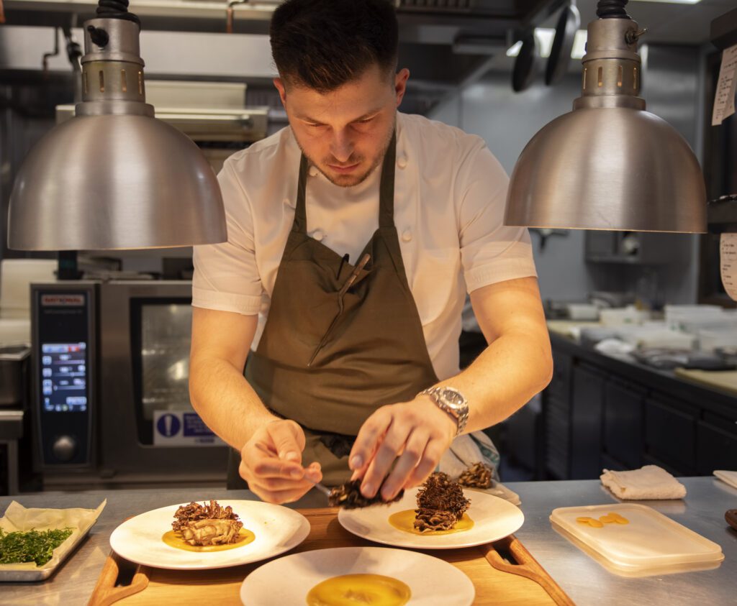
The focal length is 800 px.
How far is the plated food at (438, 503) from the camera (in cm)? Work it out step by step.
Edges: (441, 472), (441, 532)
Actual size ≈ 10.2 cm
Apparent size = 532 - 472 = 60 px
Distance = focal length * actual size / apparent size = 800 * 10.2 / 60 = 136.0 cm
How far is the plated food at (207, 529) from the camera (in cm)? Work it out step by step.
Edges: (162, 540), (251, 531)
Actual size ≈ 14.3 cm
Apparent size = sqrt((251 - 162)^2 + (540 - 531)^2) = 89 px
Distance = focal length * actual size / apparent size = 800 * 14.3 / 89 = 128.5 cm
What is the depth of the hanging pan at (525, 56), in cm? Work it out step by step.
Edges: (531, 28), (521, 92)
Actual size ≈ 23.9 cm
Apparent size = sqrt((531 - 521)^2 + (92 - 28)^2) = 65 px
Distance = focal length * actual size / apparent size = 800 * 23.9 / 65 = 294.2 cm
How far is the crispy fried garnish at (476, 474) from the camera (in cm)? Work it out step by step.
Edges: (458, 476), (494, 476)
Actual size ≈ 7.1 cm
Apparent size = 494 - 458 = 36 px
Distance = focal length * actual size / apparent size = 800 * 7.1 / 36 = 157.8 cm
